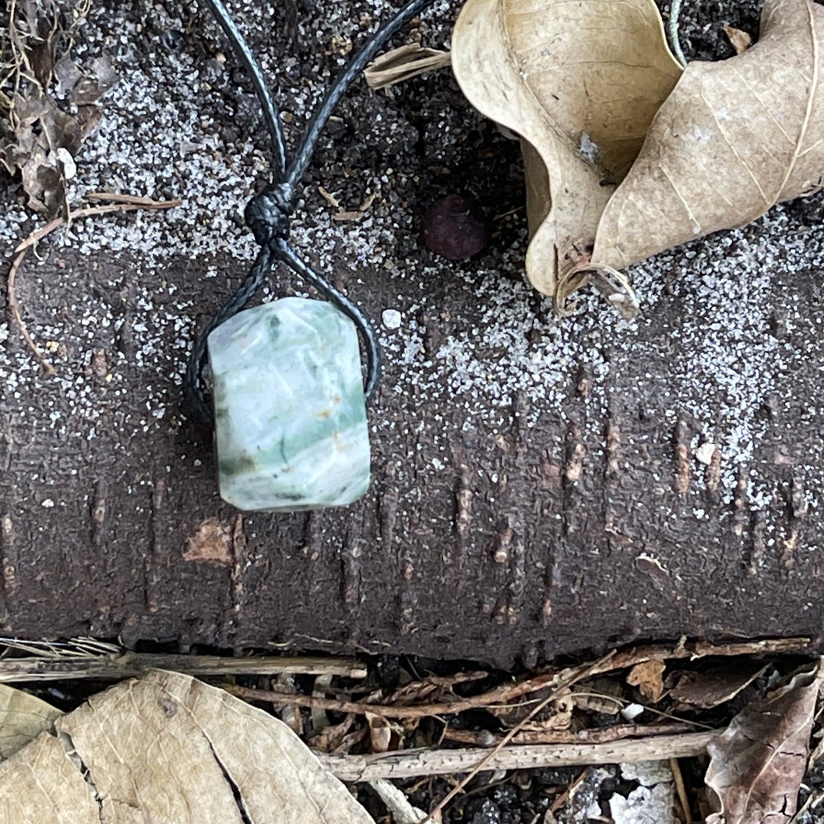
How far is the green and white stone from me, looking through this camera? 18.7 centimeters.
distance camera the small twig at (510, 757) 23.0 centimeters.
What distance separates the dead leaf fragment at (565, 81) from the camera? 19.5 centimeters.
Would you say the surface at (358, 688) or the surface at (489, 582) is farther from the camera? The surface at (358, 688).
